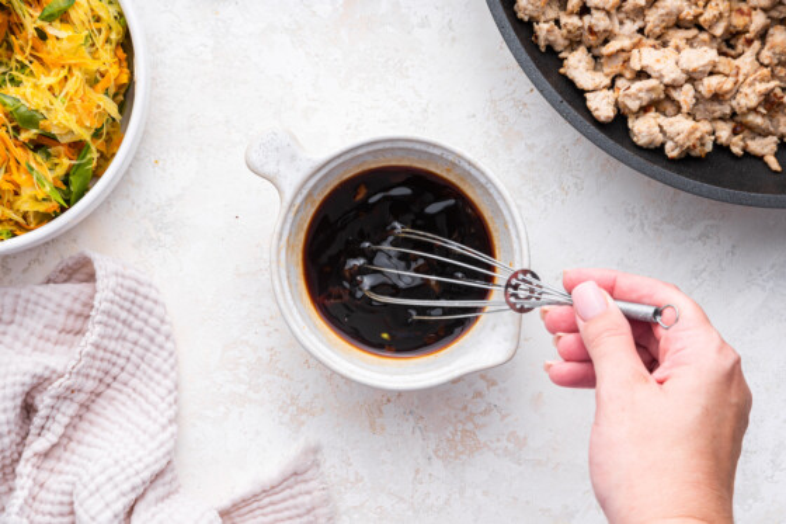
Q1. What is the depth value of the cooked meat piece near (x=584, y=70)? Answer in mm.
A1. Around 684 mm.

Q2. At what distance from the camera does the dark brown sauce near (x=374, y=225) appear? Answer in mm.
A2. Around 686 mm.

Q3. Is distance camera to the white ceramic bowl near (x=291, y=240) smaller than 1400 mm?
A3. Yes.

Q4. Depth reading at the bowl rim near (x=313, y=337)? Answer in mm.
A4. Around 670 mm.

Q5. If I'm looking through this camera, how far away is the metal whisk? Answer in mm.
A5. Around 654 mm.

